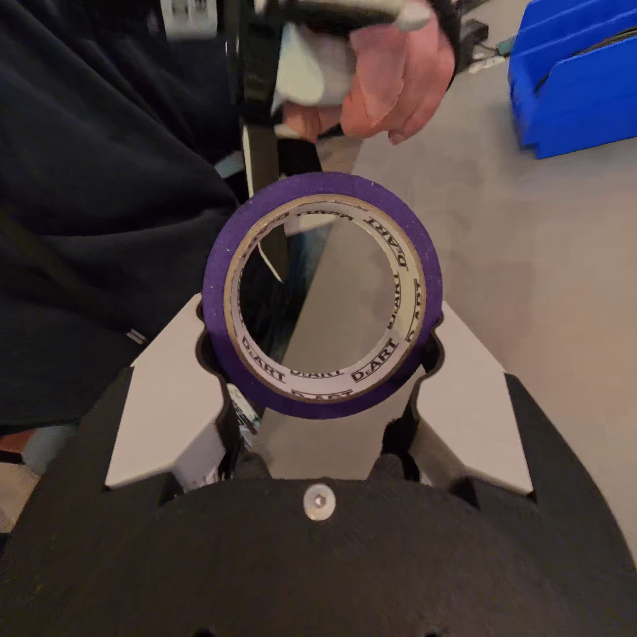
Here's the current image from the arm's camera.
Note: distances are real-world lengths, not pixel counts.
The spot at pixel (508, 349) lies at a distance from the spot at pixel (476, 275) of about 3.5 inches.
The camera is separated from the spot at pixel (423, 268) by 4.2 inches.
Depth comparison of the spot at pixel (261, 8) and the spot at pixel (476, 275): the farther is the spot at pixel (476, 275).
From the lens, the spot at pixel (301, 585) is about 1.6 inches away.
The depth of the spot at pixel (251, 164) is 5.9 inches.
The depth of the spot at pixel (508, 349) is 9.1 inches.
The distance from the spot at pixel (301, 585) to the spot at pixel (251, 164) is 6.7 inches.
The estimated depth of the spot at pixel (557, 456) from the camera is 2.4 inches.
